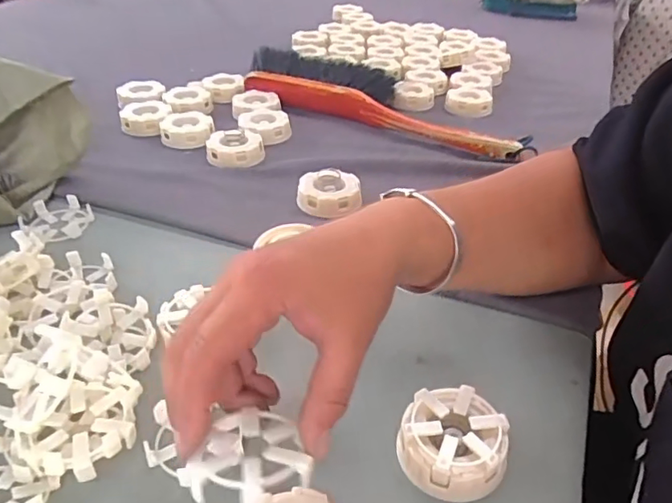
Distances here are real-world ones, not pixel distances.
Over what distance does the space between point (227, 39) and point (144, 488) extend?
3.985 ft

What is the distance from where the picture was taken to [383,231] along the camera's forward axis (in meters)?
0.295

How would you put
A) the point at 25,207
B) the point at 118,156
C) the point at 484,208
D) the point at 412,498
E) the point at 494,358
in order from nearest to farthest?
the point at 412,498 < the point at 484,208 < the point at 494,358 < the point at 25,207 < the point at 118,156

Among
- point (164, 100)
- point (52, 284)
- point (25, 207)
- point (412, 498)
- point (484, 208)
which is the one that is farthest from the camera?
point (164, 100)

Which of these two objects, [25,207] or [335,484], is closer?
[335,484]

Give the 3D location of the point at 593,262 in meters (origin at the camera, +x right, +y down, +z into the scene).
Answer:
(0.196, 0.008, 0.405)

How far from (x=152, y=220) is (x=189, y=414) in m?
0.296

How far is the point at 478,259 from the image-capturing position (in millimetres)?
339

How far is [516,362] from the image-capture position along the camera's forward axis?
38.0 centimetres

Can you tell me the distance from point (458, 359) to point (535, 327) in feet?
0.229

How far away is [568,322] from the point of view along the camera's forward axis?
41.0cm

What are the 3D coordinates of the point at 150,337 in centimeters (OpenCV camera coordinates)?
(-12.9, 6.0, 38.2)

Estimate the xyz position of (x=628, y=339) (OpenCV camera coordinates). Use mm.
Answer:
(202, 61, 368)

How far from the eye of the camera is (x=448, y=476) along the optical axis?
29.3cm

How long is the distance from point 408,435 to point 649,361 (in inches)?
6.80

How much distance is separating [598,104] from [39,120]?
2.229ft

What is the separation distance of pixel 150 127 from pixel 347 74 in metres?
0.253

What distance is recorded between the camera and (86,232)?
0.501m

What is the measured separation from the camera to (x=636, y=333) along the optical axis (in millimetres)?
358

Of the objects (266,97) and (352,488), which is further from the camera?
(266,97)

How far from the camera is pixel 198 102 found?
68.9 centimetres

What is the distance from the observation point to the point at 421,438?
0.305m

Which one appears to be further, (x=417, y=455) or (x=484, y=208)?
(x=484, y=208)
